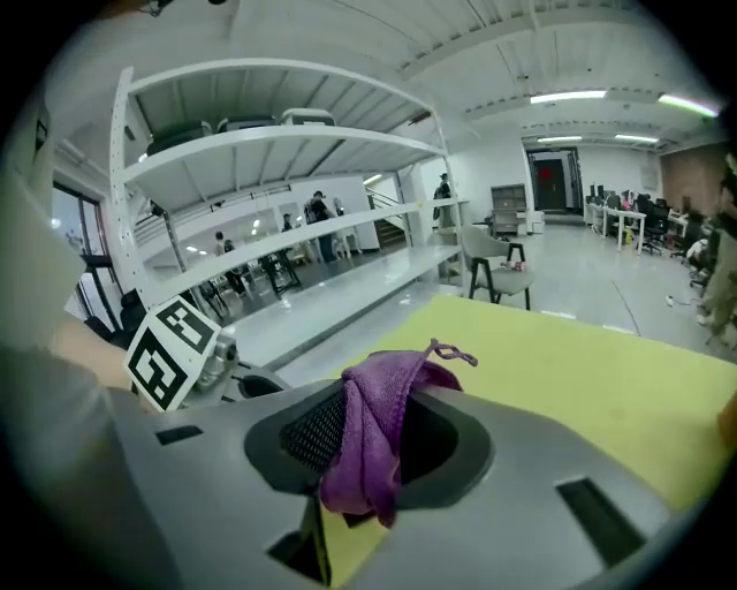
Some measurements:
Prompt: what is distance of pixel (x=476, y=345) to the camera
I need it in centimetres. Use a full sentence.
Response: Along the camera's viewing axis, pixel (x=476, y=345) is 26 centimetres out.

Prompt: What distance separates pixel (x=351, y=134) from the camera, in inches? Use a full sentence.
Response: Looking through the camera, pixel (x=351, y=134) is about 25 inches away.

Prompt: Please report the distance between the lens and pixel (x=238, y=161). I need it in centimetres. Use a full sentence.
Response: Seen from the camera, pixel (x=238, y=161) lies at a depth of 56 centimetres.

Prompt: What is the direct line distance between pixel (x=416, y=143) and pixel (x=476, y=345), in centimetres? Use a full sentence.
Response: distance from pixel (x=416, y=143) to pixel (x=476, y=345) is roughly 127 centimetres

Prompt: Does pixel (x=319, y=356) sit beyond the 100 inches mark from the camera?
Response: No.

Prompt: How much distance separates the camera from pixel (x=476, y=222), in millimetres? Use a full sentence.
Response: Seen from the camera, pixel (x=476, y=222) lies at a depth of 4194 millimetres.

